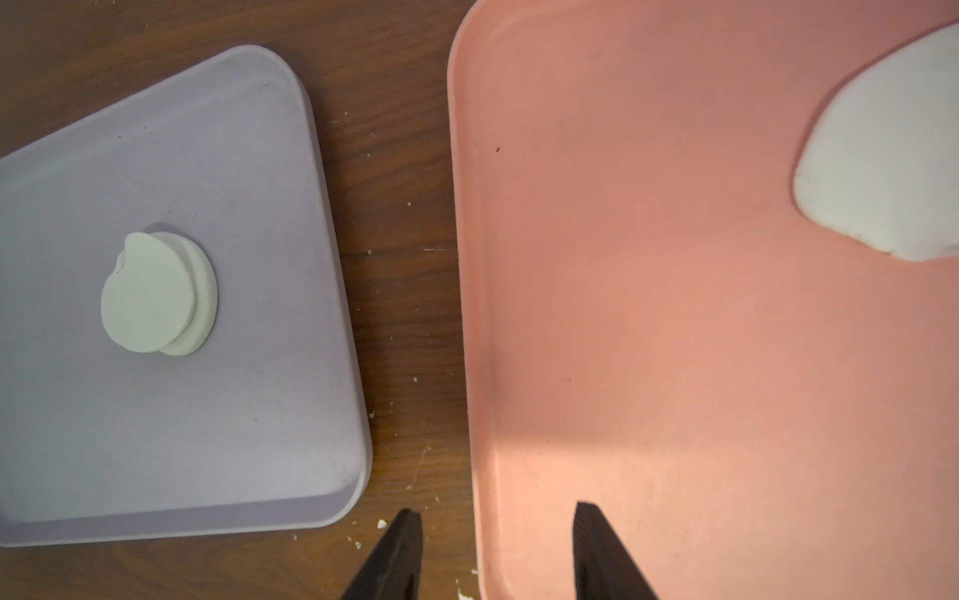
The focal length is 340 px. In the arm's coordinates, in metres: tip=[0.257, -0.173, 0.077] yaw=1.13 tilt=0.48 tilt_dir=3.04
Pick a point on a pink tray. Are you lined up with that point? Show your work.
Pink tray: pixel (714, 371)
Spot straight below the gripper: (501, 423)
Offset right in the picture ~ 0.087 m
Offset up in the picture ~ 0.026 m
Picture right, in the arm's axes = (cos(yaw), sin(yaw)) = (cos(1.13), sin(1.13)) = (0.427, 0.904)
Picture up, in the arm's axes = (-sin(yaw), cos(yaw)) = (-0.904, 0.427)
Move = offset right * picture right + offset up * picture up = 0.087 * (0.427, 0.904) + 0.026 * (-0.904, 0.427) = (0.014, 0.090) m
New position = tip + move = (0.257, -0.173) + (0.014, 0.090) = (0.271, -0.083) m
Length of the move = sqrt(0.014**2 + 0.090**2) = 0.091 m
Lined up (within 0.02 m)? 0.091 >= 0.02, so no
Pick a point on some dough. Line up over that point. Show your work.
Dough: pixel (877, 171)
Spot straight below the gripper: (501, 423)
Offset right in the picture ~ 0.139 m
Offset up in the picture ~ 0.097 m
Picture right, in the arm's axes = (cos(yaw), sin(yaw)) = (cos(1.13), sin(1.13)) = (0.427, 0.904)
Picture up, in the arm's axes = (-sin(yaw), cos(yaw)) = (-0.904, 0.427)
Move = offset right * picture right + offset up * picture up = 0.139 * (0.427, 0.904) + 0.097 * (-0.904, 0.427) = (-0.028, 0.167) m
New position = tip + move = (0.257, -0.173) + (-0.028, 0.167) = (0.229, -0.006) m
Length of the move = sqrt((-0.028)**2 + 0.167**2) = 0.169 m
Lined up before the move (within 0.02 m)? 0.169 >= 0.02, so no
